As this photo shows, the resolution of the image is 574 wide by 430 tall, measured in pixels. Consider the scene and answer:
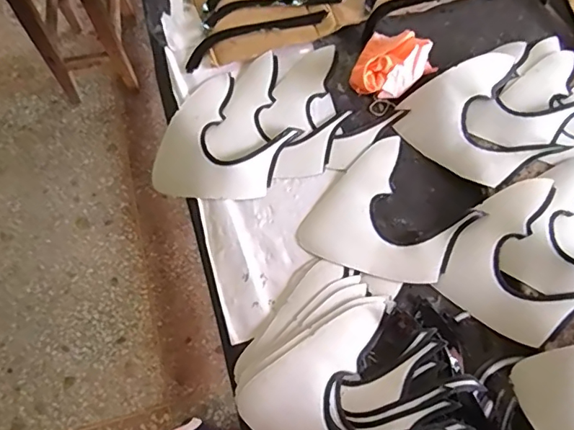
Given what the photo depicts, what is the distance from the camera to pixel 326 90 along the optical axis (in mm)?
735

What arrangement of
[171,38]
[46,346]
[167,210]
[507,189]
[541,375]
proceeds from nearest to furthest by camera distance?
[541,375] → [507,189] → [171,38] → [46,346] → [167,210]

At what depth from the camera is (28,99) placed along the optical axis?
1.76 m

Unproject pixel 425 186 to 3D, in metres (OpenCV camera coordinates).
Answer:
(0.183, -0.037, 0.660)

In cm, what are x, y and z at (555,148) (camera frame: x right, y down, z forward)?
(35.2, -8.7, 65.2)

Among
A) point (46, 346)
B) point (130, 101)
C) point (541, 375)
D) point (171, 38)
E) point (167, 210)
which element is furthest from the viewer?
point (130, 101)

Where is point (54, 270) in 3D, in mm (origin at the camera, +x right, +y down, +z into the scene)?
(-687, 165, 1503)

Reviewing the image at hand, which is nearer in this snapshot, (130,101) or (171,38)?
(171,38)

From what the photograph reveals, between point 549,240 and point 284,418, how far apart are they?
374 mm

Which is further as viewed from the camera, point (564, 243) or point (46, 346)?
point (46, 346)

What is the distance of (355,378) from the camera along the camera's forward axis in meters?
0.56

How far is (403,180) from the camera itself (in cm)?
66.5

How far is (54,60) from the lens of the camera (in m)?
1.55

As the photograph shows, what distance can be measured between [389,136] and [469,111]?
0.11m

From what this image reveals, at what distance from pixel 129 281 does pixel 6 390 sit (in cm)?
42.1

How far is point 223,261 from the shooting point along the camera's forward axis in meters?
0.64

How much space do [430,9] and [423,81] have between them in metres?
0.15

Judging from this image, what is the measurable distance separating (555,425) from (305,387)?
270 mm

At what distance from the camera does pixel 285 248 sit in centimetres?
63.7

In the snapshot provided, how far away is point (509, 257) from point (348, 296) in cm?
20.0

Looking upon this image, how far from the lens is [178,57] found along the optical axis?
0.77 m

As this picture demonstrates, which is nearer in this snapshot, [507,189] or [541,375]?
[541,375]

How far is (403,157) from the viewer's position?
68.2 cm
